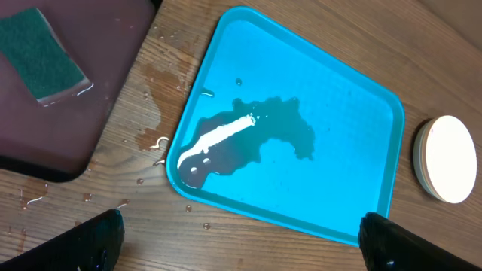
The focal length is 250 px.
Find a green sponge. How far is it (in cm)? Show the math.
Position in the image: (47, 64)
Edge pixels: (16, 69), (57, 41)
Apparent span = sqrt((57 - 16)**2 + (69 - 41)**2) = 50 px
Real span ~ 5.0 cm
Depth = focal length * real span / apparent span = 250 * 5.0 / 50 = 25.0 cm
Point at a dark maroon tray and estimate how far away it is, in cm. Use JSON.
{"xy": [45, 128], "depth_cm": 28.1}
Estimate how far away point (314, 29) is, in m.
0.445
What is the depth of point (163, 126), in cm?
33.4
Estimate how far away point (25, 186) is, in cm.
27.4
